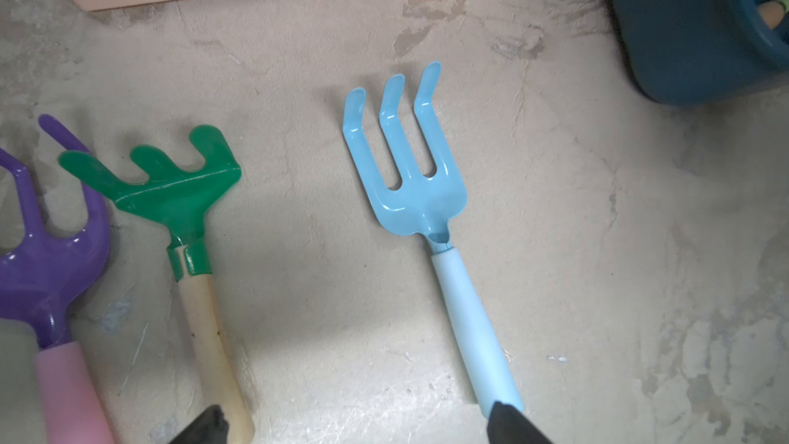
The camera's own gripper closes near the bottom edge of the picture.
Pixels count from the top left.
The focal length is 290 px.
Question: How far must the end effector travel sideways and vertically to aim directly at the purple plastic hand rake at (24,285)?
1) right: 6.9 in and up: 0.2 in
2) left: 6.9 in and up: 0.2 in
Answer: 2)

Question: Along the gripper's forward direction, how far do the fingertips have left to the purple plastic hand rake at (24,285)?
1) 1.6 in
2) 2.6 in
Answer: 2)

